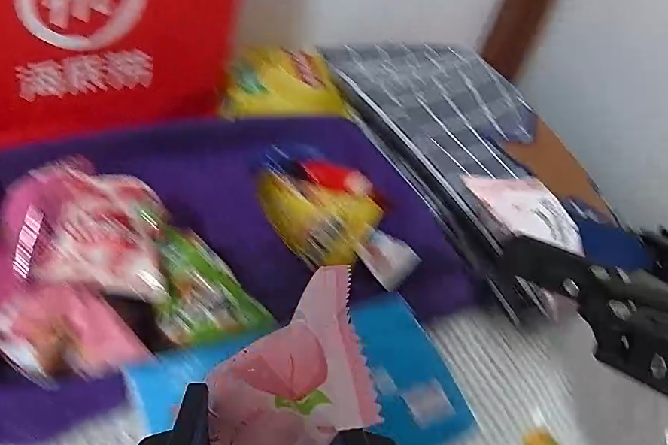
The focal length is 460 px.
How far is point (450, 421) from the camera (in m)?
0.208
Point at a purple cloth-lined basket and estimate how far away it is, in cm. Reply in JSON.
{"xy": [200, 166], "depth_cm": 37.0}
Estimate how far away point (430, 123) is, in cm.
44.4
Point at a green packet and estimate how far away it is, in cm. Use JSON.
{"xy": [208, 305], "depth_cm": 24.7}
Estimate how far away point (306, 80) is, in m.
0.428
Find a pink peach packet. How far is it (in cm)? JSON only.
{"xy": [263, 428], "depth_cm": 11.2}
